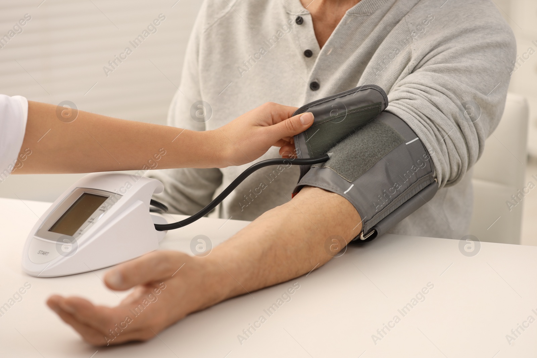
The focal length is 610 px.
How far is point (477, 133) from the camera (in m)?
0.82
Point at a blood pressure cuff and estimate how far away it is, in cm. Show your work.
Position in the image: (367, 158)
Endpoints: (317, 100), (412, 212)
Size in the image = sqrt((412 - 317)**2 + (212 - 100)**2) = 147 px
Real size ~ 17.9 cm
Depth = focal length * real size / size in the image = 610 * 17.9 / 147 = 74.3 cm
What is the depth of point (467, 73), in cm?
81.0
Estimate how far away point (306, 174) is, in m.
0.76
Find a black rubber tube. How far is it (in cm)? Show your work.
Position in the image: (237, 183)
Endpoints: (158, 229), (327, 154)
Size in the image = sqrt((327 - 158)**2 + (229 - 154)**2) = 185 px
Real size ~ 23.4 cm
Depth = focal length * real size / size in the image = 610 * 23.4 / 185 = 77.2 cm
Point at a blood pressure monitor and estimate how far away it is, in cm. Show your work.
Position in the image: (95, 226)
Endpoints: (22, 262), (162, 189)
Size in the image = sqrt((162 - 22)**2 + (262 - 189)**2) = 158 px
Real size ~ 18.3 cm
Depth = focal length * real size / size in the image = 610 * 18.3 / 158 = 70.7 cm
